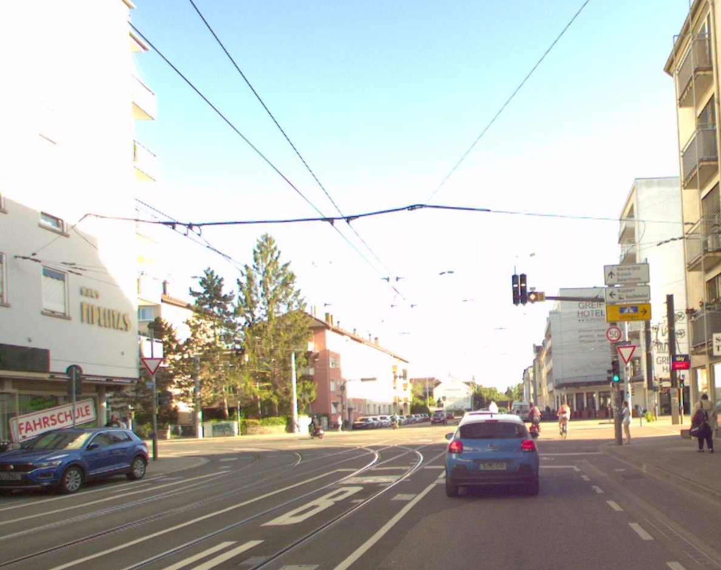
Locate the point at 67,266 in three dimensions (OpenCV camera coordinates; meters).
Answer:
(-9.32, -0.30, 23.83)

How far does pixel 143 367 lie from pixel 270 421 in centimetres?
3696

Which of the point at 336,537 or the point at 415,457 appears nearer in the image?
the point at 336,537

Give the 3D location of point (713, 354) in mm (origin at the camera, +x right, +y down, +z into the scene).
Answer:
(9583, 1661, 14336)

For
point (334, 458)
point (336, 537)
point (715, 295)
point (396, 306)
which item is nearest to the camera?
point (336, 537)

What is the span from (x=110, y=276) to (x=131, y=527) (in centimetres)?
1792

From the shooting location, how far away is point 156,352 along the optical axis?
29291 millimetres

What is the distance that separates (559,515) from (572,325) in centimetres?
6540

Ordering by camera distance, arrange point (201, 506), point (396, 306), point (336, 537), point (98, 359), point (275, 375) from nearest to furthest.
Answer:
point (336, 537) → point (201, 506) → point (396, 306) → point (98, 359) → point (275, 375)

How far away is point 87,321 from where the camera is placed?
24.2m

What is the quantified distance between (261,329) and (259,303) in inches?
131

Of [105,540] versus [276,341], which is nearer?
[105,540]

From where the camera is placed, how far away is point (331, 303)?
22.0m

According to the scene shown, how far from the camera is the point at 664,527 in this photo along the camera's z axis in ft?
21.1

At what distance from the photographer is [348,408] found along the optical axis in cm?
7781

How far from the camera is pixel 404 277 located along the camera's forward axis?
18.0 m

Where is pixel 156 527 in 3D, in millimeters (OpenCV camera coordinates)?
(-2843, 3479, 9140)

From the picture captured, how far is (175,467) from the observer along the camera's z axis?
2216 centimetres

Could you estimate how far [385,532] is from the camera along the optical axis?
7.36 metres

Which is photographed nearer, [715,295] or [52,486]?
[52,486]

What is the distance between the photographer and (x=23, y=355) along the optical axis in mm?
21318

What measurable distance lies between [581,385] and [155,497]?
188 ft

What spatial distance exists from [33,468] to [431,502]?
34.1ft
